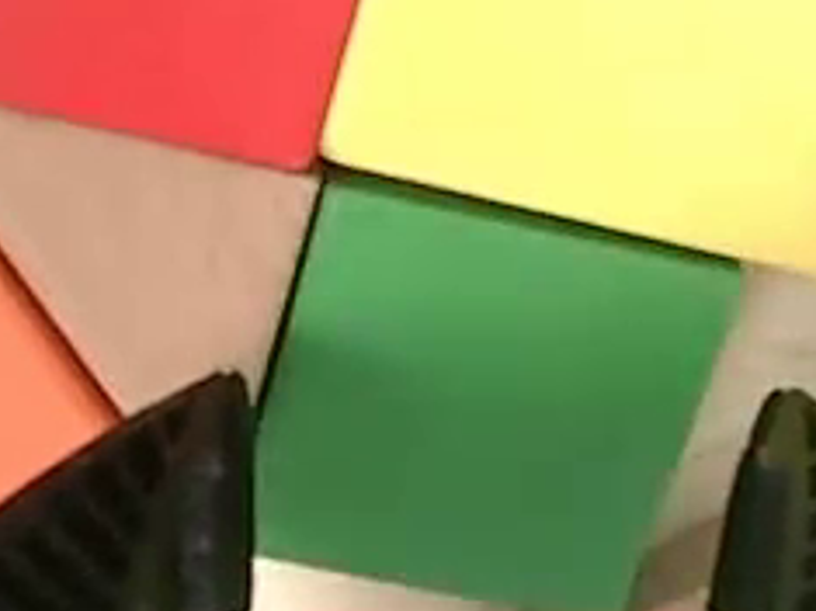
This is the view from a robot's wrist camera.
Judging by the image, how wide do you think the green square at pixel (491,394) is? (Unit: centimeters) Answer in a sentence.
Side to side, the width of the green square at pixel (491,394) is about 3.7 centimeters.
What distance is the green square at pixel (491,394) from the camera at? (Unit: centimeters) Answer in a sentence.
The green square at pixel (491,394) appears at a camera distance of 13.7 centimeters.
